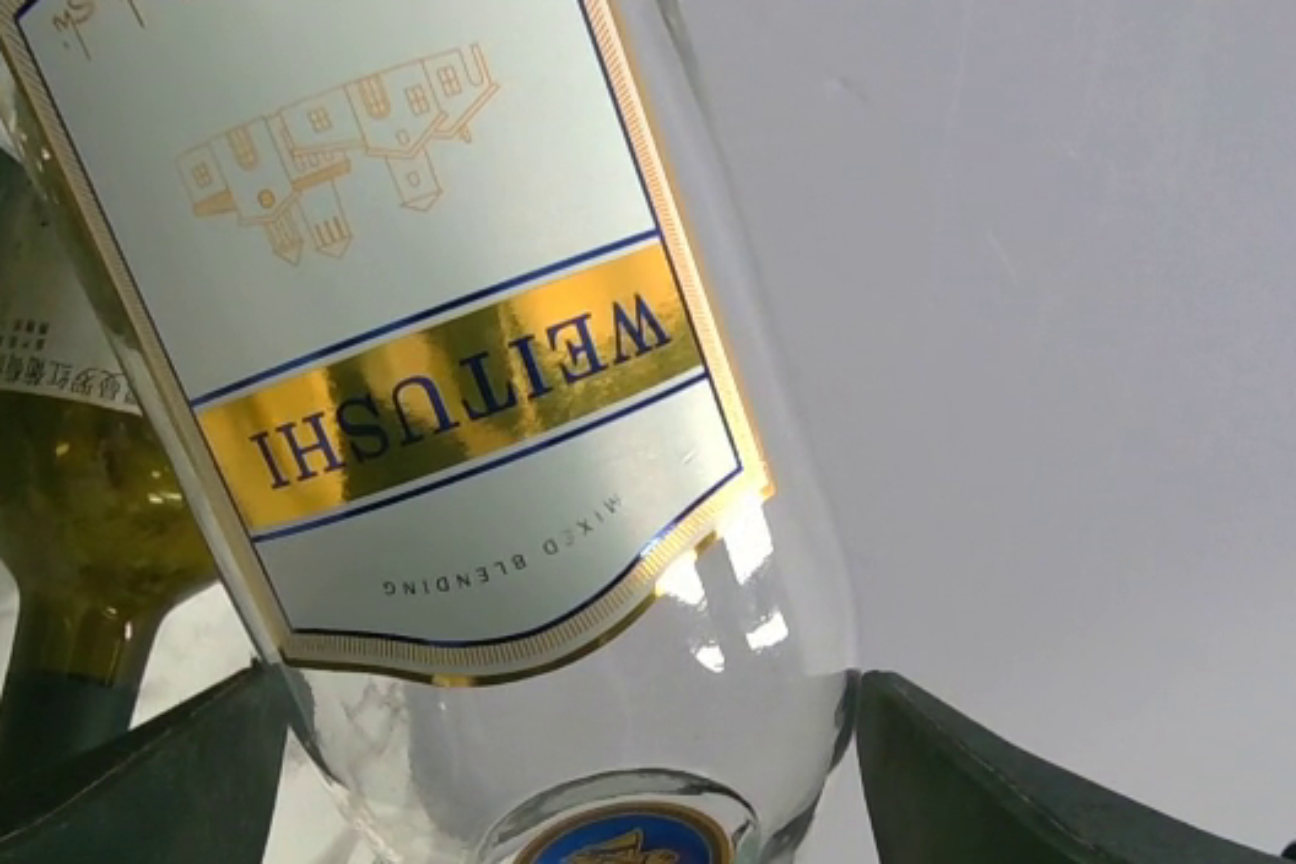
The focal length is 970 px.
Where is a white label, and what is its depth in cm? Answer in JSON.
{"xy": [374, 197], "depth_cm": 9.6}
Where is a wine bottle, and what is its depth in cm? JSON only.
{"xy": [69, 487], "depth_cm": 20.4}
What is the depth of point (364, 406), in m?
0.102
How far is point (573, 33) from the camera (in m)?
0.098
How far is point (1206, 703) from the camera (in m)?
0.412
